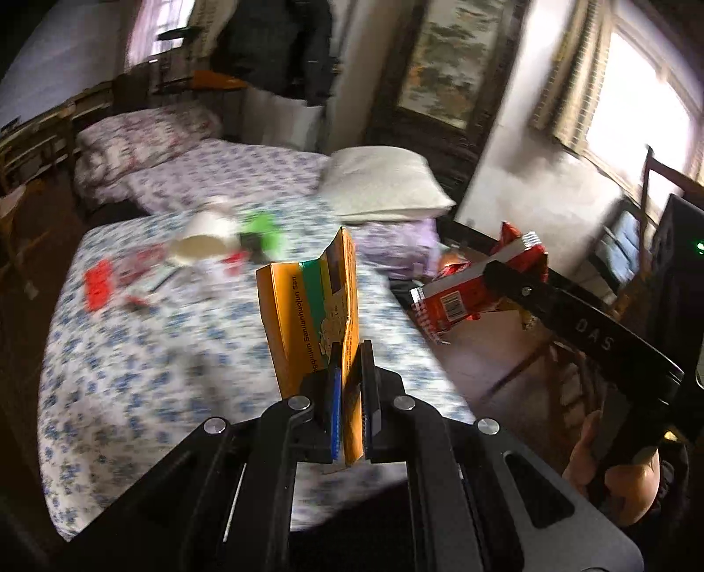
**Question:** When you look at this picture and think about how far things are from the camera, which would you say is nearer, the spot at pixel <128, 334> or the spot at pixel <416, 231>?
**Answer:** spot at pixel <128, 334>

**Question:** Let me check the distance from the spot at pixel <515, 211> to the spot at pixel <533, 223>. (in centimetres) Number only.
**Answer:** 15.8

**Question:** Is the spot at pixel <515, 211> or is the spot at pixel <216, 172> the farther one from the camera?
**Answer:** spot at pixel <515, 211>

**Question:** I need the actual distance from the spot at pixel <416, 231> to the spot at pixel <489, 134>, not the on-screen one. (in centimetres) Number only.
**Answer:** 84.5

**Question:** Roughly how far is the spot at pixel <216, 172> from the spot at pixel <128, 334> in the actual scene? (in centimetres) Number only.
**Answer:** 101.1

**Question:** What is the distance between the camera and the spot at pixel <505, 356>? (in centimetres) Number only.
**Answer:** 102.1

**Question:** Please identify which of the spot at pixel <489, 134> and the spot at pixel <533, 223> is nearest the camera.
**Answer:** spot at pixel <489, 134>

